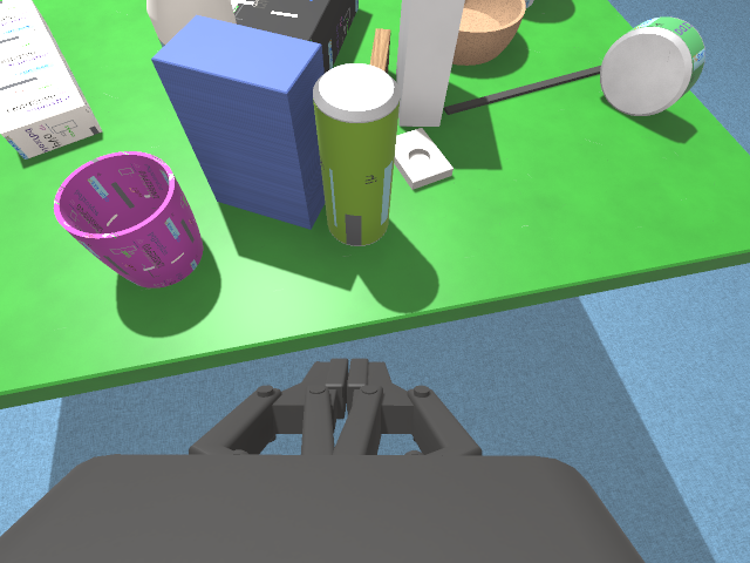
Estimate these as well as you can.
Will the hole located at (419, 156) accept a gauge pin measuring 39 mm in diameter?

no

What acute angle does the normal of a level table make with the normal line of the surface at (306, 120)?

approx. 90°

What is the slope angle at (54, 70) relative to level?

approx. 0°

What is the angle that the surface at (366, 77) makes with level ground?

approx. 0°

